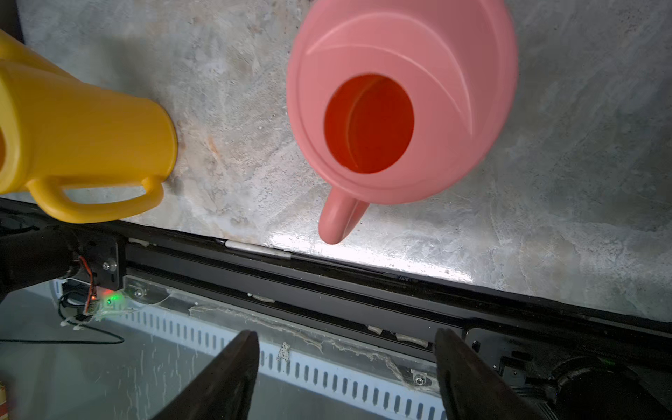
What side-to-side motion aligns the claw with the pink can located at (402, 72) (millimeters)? 24 mm to the right
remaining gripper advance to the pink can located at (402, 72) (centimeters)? 4.4 cm
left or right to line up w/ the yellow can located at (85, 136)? left
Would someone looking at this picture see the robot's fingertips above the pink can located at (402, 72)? no
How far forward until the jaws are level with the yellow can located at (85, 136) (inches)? 5.2 in
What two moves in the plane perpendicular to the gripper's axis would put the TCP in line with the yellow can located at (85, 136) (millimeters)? 211 mm to the left, 51 mm up
